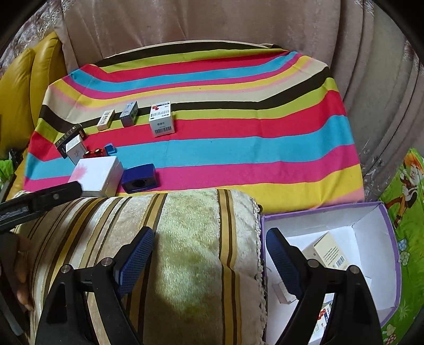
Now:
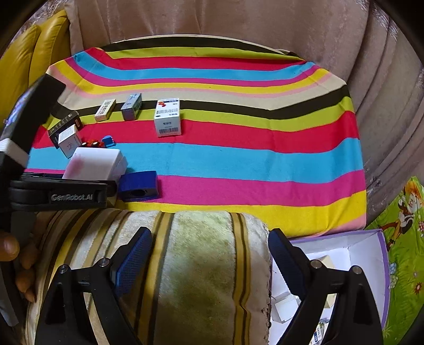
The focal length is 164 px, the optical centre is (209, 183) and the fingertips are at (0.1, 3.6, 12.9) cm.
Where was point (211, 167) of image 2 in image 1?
[203, 156]
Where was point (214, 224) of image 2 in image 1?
[201, 196]
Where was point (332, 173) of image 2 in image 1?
[321, 150]
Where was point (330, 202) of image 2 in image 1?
[322, 178]
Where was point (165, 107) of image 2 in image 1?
[158, 110]
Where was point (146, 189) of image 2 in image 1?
[145, 179]
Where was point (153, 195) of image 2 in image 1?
[152, 184]
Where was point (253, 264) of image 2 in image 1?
[239, 229]
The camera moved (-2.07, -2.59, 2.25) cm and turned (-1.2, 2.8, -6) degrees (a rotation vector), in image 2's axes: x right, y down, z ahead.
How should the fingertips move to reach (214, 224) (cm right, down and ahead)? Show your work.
Match in image 1: (201, 196)
Lens distortion: small
Corrected for the turn = (201, 196) rotated by (1.2, -2.8, 6) degrees = (192, 191)
Disparity in y = 191 − 224 = -33 px
Pixels from centre = 191 − 183 = 8 px
Depth = (focal length × move down − pixels from centre × move ahead) / disparity = (164 × (-2.59) − 8 × 2.25) / (-33) = (-424.76 − 18) / (-33) = -442.76 / (-33) = 13.4 cm
Right of the camera = (x − centre x) × depth / focal length = (214 − 209) × 13.4 / 164 = 0.4 cm
Down from the camera = (y − centre y) × depth / focal length = (224 − 183) × 13.4 / 164 = 3.3 cm
Offset = (right, down, depth) − fingertips = (0.4, 3.3, 13.4) − (0.1, 3.6, 12.9) = (0.3, -0.3, 0.5) cm
Between the fingers? maybe
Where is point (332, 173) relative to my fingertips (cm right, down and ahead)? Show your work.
Match in image 1: (321, 150)
Lens distortion: too large to triangulate
Depth by eye ≈ 22.9 cm
Right of the camera ≈ 21.9 cm
Down from the camera ≈ -1.7 cm
Offset = (right, down, depth) − fingertips = (21.9, -1.7, 22.9) − (0.1, 3.6, 12.9) = (21.8, -5.3, 10.0) cm
Between the fingers? no
